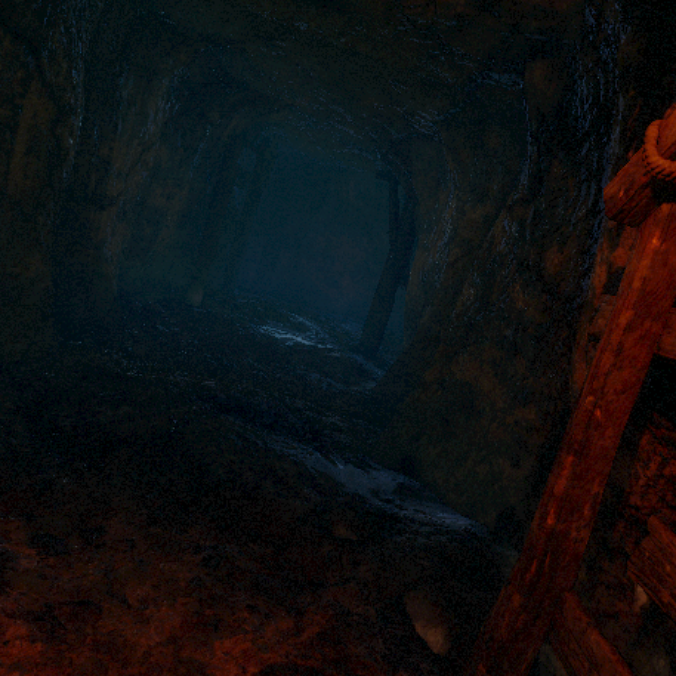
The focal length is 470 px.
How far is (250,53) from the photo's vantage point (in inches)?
282

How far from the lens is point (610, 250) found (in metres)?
2.89

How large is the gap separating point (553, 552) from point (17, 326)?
5450mm

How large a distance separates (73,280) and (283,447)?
3903mm

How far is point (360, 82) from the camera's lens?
667cm

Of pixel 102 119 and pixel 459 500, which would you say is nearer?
pixel 459 500

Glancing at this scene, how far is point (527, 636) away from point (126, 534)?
258cm

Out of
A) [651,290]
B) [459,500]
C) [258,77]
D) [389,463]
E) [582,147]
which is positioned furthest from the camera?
[258,77]

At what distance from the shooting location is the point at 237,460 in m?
4.44

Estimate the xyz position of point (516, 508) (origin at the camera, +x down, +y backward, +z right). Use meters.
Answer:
(1.46, -3.99, 1.56)

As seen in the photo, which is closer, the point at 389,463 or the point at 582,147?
the point at 582,147

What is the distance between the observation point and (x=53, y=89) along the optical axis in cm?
509

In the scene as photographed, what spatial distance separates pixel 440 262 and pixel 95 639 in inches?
262

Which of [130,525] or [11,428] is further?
[11,428]

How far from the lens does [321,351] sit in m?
9.52

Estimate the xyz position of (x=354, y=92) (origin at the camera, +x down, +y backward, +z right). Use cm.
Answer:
(-379, -719, 28)

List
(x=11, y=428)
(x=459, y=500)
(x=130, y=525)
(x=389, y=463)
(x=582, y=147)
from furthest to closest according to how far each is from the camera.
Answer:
(x=389, y=463) → (x=459, y=500) → (x=11, y=428) → (x=582, y=147) → (x=130, y=525)

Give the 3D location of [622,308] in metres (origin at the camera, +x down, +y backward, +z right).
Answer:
(-0.13, -1.90, 1.21)

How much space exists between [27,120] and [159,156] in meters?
3.70

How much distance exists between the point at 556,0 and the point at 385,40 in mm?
1983

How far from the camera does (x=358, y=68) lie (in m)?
6.28

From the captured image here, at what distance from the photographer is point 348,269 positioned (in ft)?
52.2

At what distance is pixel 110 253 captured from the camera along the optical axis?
733 centimetres
